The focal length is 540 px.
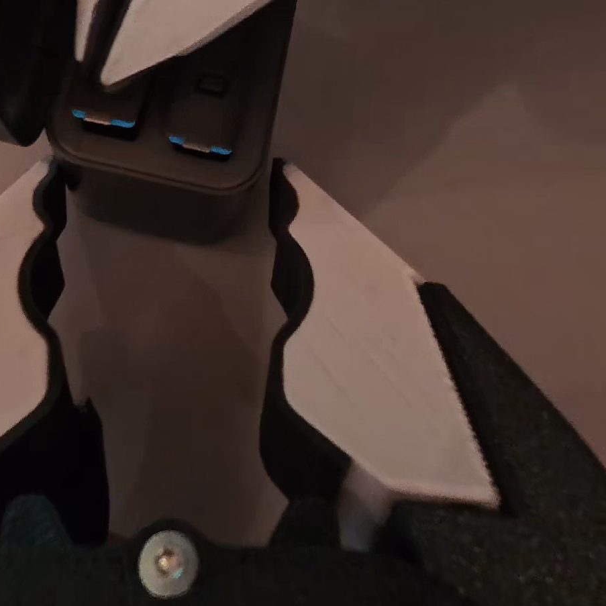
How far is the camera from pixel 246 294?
0.516ft

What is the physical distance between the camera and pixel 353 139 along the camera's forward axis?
6.82 inches

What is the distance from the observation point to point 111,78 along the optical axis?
0.091 metres

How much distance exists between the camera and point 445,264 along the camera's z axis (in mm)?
176

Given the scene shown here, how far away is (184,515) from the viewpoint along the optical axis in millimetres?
146

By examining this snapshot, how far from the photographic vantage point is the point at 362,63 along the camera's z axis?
178 millimetres

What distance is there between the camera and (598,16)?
205 millimetres

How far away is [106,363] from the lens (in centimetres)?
14.4

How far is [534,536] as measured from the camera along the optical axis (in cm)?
7.0
